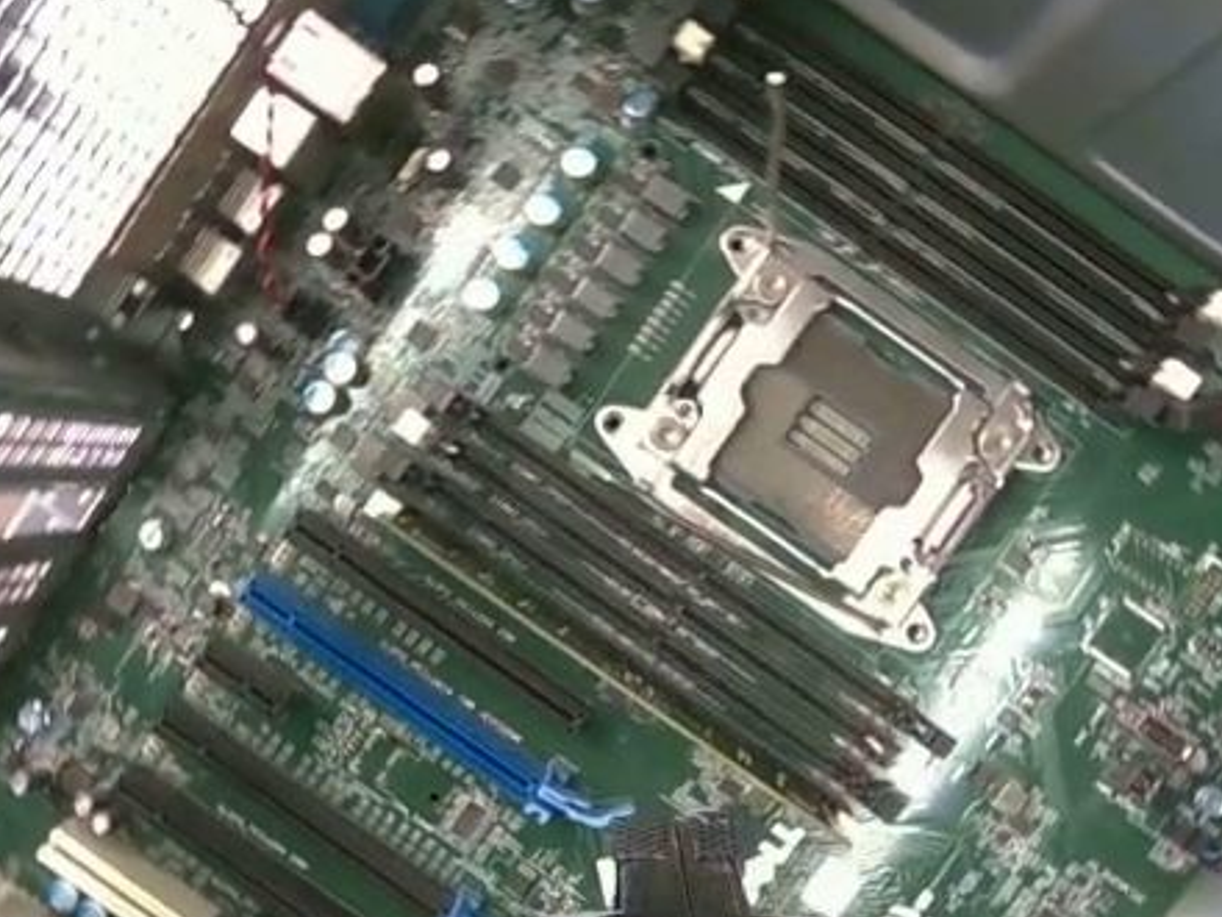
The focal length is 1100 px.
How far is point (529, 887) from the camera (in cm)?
28.5
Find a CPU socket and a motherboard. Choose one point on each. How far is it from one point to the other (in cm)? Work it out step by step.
CPU socket: at (826, 437), depth ≈ 28.0 cm
Motherboard: at (673, 437), depth ≈ 27.7 cm
Gap in the image plane ≈ 3.9 cm
Depth gap = 28.0 - 27.7 = 0.3 cm
Straight-line distance = √(gap in the image plane² + depth gap²) = √(3.9² + 0.3²) = 3.9 cm
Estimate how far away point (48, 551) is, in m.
0.27
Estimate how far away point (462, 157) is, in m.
0.28
